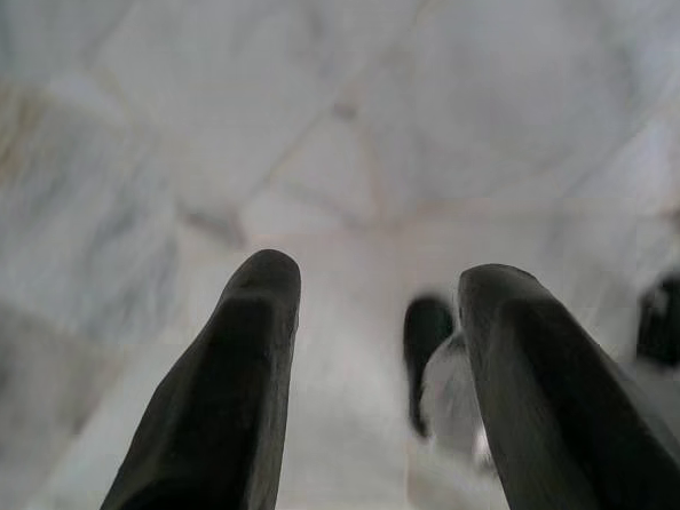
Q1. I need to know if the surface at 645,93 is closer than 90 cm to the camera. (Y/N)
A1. Y

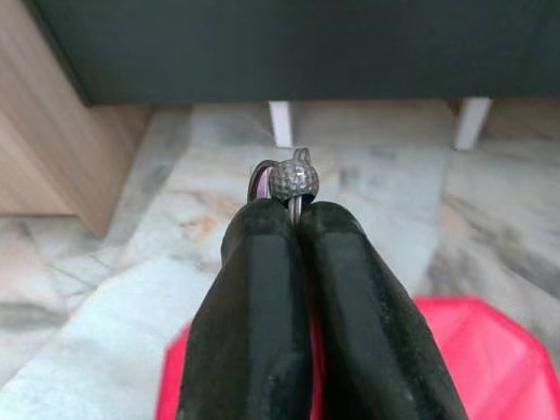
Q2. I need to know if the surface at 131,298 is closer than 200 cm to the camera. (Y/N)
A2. Y

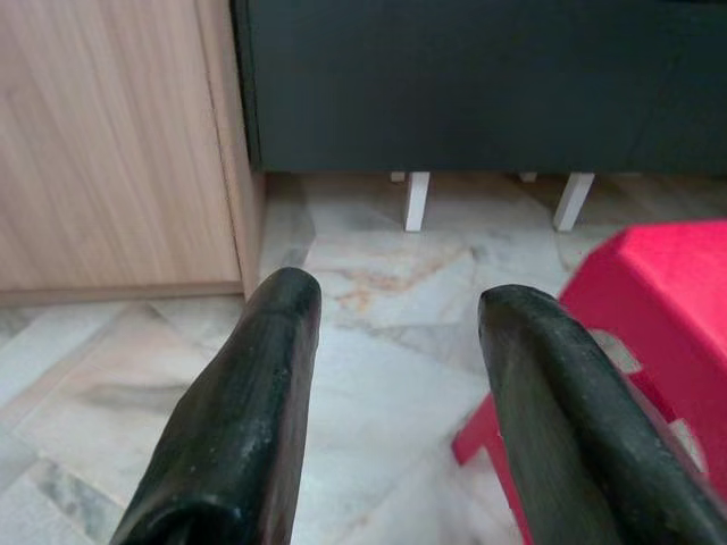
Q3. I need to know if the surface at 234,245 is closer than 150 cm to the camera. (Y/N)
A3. Y

